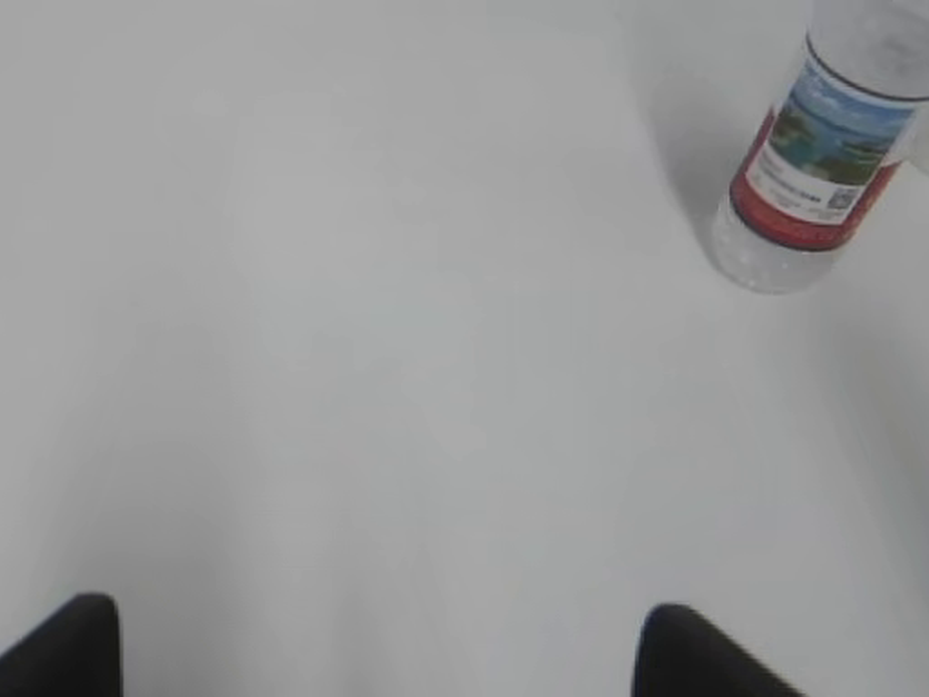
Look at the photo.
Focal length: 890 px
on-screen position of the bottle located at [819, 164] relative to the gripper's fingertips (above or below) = Above.
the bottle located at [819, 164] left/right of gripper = Right.
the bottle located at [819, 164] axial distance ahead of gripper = 292 millimetres.
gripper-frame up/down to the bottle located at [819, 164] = Up by 32 millimetres.
